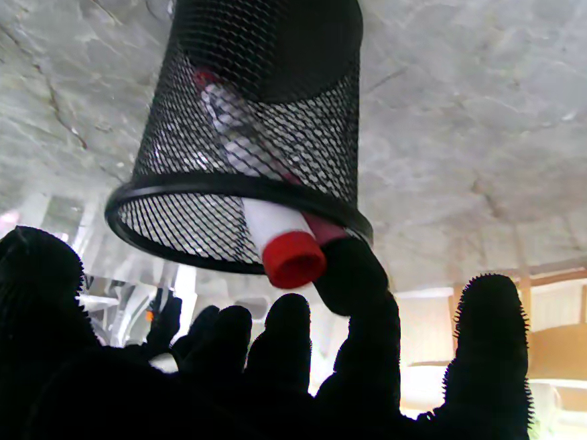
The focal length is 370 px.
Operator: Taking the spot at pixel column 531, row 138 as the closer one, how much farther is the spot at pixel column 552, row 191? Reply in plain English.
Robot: Relative to the camera, the spot at pixel column 552, row 191 is deeper than the spot at pixel column 531, row 138 by 55 millimeters.
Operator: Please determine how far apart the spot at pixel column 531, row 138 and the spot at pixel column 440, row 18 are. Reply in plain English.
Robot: The estimated distance from the spot at pixel column 440, row 18 to the spot at pixel column 531, row 138 is 107 millimeters.
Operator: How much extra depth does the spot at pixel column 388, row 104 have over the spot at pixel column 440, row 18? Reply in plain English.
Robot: The range offset of the spot at pixel column 388, row 104 beyond the spot at pixel column 440, row 18 is 49 millimeters.
